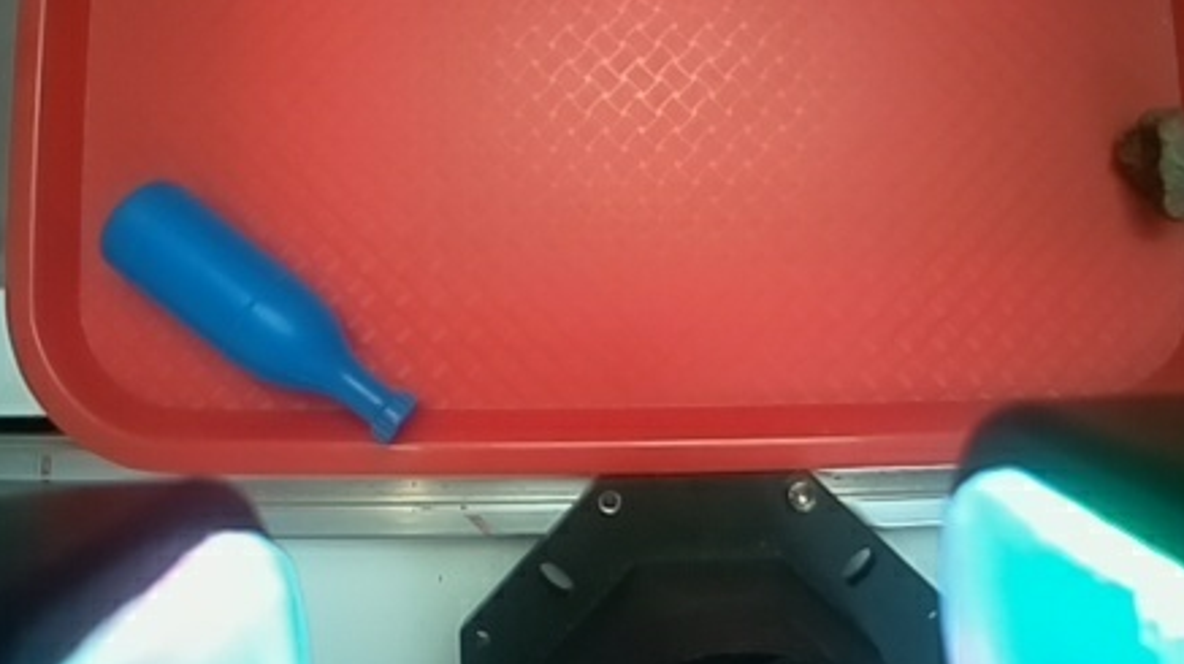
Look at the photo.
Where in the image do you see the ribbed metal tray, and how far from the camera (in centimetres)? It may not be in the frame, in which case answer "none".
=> none
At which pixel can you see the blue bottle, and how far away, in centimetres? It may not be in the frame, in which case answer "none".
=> (242, 302), 27.2 centimeters
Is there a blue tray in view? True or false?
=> False
